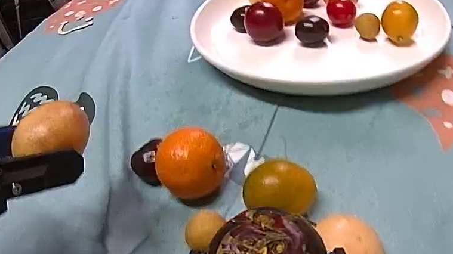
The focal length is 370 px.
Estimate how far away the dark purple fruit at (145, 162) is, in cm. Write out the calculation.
True size ≈ 2.7 cm
Opposite edges: (145, 144), (145, 182)
Apparent size = 182 − 144 = 38 px
Depth = focal length × true size / apparent size = 370 × 2.7 / 38 = 26.3 cm
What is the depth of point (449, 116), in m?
0.261
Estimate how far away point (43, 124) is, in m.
0.152
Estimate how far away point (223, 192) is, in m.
0.245
